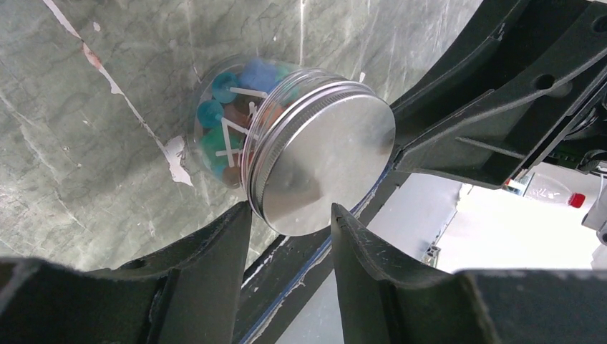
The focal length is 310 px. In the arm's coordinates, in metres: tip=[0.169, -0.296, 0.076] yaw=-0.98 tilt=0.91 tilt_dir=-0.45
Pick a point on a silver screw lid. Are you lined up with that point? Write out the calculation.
Silver screw lid: at (322, 161)
Going straight down, the gripper lands at: (290, 210)
Error right in the picture ≈ 0.013 m
Error up in the picture ≈ 0.024 m
Picture right, in the arm's axes = (cos(yaw), sin(yaw)) = (cos(-0.98), sin(-0.98)) = (0.557, -0.830)
Picture up, in the arm's axes = (-sin(yaw), cos(yaw)) = (0.830, 0.557)
Move = error right · picture right + error up · picture up = 0.013 · (0.557, -0.830) + 0.024 · (0.830, 0.557) = (0.027, 0.003) m
Goal = tip + move = (0.169, -0.296) + (0.027, 0.003) = (0.196, -0.293) m
Length of the move = √(0.027² + 0.003²) = 0.027 m
Lined up (within 0.02 m)? 0.027 ≥ 0.02, so no
